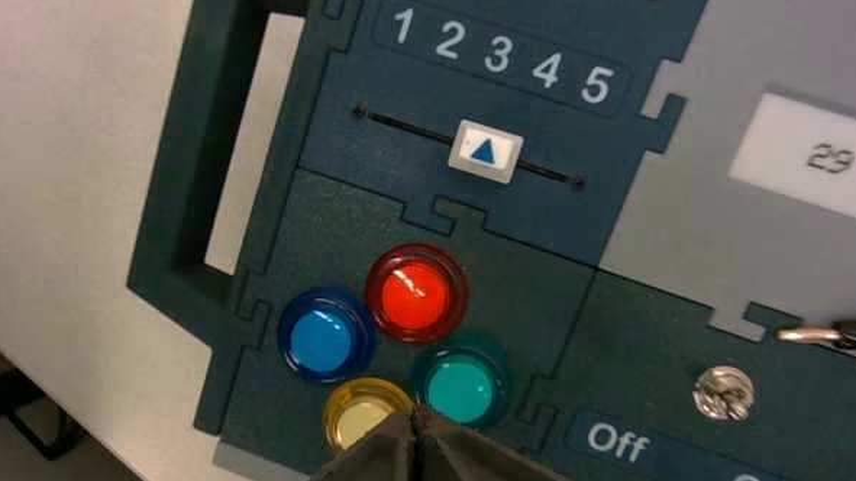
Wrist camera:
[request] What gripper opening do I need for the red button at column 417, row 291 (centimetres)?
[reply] ~3.3 cm.
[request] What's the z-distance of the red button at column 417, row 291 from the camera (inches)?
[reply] ~7.6 in.
